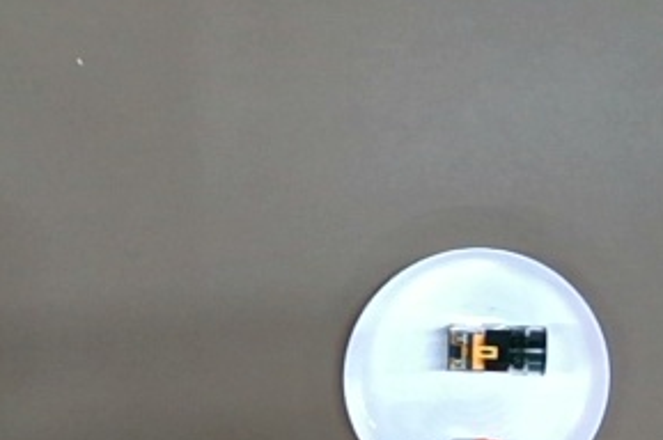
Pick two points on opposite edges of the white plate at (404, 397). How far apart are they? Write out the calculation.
True size ≈ 18.5 cm
Edges: (345, 376), (609, 376)
Apparent size = 609 − 345 = 264 px
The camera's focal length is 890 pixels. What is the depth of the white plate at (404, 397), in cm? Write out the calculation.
Depth = focal length × true size ÷ apparent size = 890 × 18.5 ÷ 264 = 62.4 cm
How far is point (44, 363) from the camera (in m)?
0.653
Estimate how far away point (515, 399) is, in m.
0.637
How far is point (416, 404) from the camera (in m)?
0.641
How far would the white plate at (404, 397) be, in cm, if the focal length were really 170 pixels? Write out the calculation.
Depth = focal length × true size ÷ apparent size = 170 × 18.5 ÷ 264 = 11.9 cm
